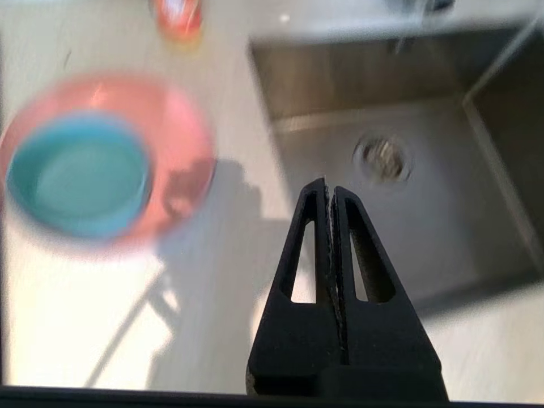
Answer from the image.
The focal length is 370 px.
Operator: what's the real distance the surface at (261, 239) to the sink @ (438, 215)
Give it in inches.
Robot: roughly 17.3 in
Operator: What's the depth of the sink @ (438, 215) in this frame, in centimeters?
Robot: roughly 68.4 cm
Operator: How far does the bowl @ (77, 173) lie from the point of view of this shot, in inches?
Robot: roughly 15.4 in
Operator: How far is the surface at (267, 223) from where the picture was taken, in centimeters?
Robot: roughly 40.3 cm
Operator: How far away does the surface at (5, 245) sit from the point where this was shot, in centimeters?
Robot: roughly 36.1 cm
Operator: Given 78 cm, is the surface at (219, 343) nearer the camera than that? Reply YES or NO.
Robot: YES
